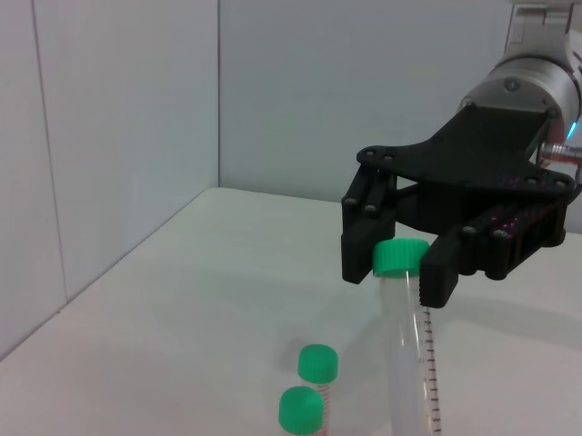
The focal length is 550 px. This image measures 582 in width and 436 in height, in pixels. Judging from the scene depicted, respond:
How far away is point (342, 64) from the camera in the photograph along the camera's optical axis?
75.4 cm

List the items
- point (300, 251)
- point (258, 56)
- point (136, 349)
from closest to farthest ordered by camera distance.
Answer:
point (136, 349) < point (300, 251) < point (258, 56)

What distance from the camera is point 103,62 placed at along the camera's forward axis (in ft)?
1.712

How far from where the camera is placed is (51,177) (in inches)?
18.80

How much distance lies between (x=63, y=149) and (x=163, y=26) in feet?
0.706

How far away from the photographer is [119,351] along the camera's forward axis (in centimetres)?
46.6

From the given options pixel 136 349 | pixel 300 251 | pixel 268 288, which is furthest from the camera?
pixel 300 251

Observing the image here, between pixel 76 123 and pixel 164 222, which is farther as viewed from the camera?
pixel 164 222

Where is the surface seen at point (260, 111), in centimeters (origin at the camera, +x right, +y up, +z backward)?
(-3.5, 16.0, -80.8)

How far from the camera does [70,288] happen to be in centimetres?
53.0

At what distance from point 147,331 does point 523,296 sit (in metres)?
0.388

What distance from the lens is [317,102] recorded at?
2.566ft

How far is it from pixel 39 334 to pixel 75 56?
24.2 centimetres

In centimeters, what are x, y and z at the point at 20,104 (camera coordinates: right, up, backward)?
(-20.1, 8.8, -42.6)

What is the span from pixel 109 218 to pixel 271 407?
0.274m

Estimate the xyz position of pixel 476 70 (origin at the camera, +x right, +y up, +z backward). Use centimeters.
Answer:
(24.6, 19.3, -71.6)

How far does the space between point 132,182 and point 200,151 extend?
185mm

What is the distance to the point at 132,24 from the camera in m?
0.559

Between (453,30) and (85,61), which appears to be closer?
(85,61)

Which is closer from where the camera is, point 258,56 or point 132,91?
point 132,91

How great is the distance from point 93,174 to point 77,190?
0.027m

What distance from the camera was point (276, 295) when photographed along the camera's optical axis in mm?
564

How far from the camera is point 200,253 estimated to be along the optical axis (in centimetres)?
63.9
